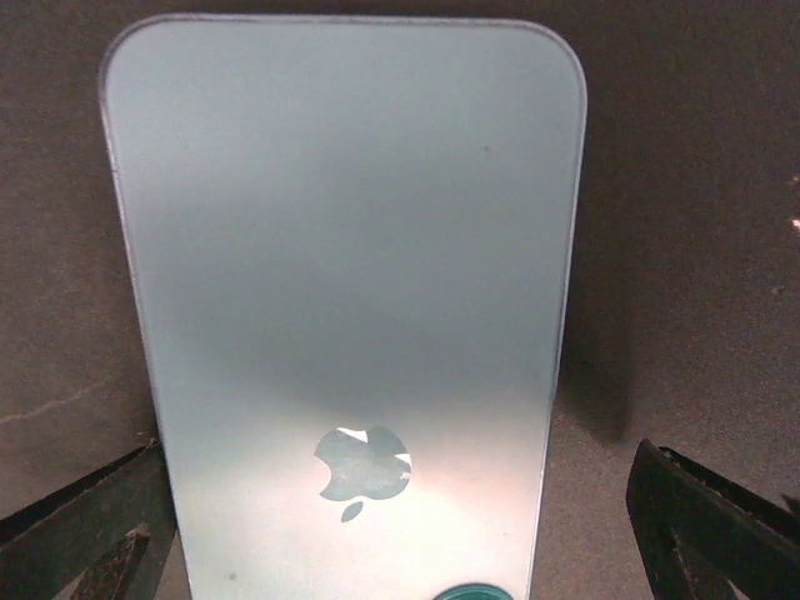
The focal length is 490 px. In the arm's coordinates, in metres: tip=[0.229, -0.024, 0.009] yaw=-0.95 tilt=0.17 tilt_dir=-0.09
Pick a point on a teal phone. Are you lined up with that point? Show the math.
Teal phone: pixel (351, 314)
Going straight down, the gripper lands at: (404, 473)
Error right in the picture: about -0.009 m
Error up in the picture: about 0.034 m
Picture right, in the arm's axes = (cos(yaw), sin(yaw)) = (cos(-0.95), sin(-0.95)) = (0.582, -0.813)
Picture up, in the arm's axes = (-sin(yaw), cos(yaw)) = (0.813, 0.582)
Move = error right * picture right + error up * picture up = -0.009 * (0.582, -0.813) + 0.034 * (0.813, 0.582) = (0.022, 0.027) m
Goal = tip + move = (0.229, -0.024) + (0.022, 0.027) = (0.251, 0.003) m
Distance to move = sqrt(0.022^2 + 0.027^2) = 0.035 m
Lined up (within 0.02 m)? 0.035 >= 0.02, so no
